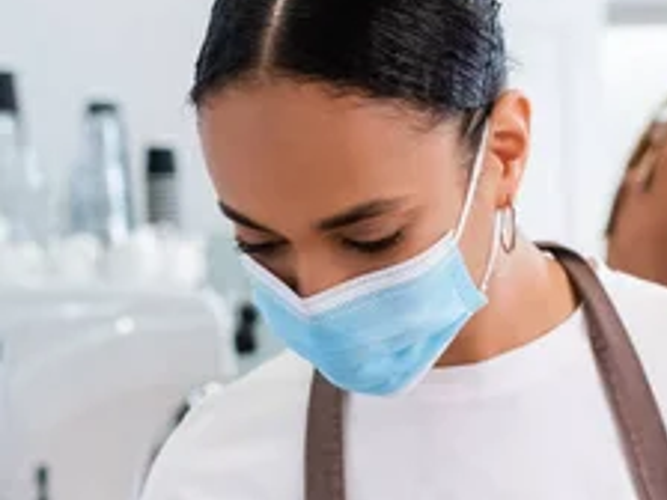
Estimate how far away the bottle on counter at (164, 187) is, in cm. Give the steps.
Opposite edges: (161, 145), (163, 229)
Real size ≈ 13.9 cm
Size in the image = sqrt((163 - 161)^2 + (229 - 145)^2) = 84 px
Focal length ≈ 1990 px
Distance from the camera = focal length * real size / size in the image = 1990 * 13.9 / 84 = 329.3 cm
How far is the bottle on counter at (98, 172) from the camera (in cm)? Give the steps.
Opposite edges: (102, 99), (102, 244)
Real size ≈ 24.8 cm
Size in the image = 244 - 99 = 145 px
Distance from the camera = focal length * real size / size in the image = 1990 * 24.8 / 145 = 340.4 cm
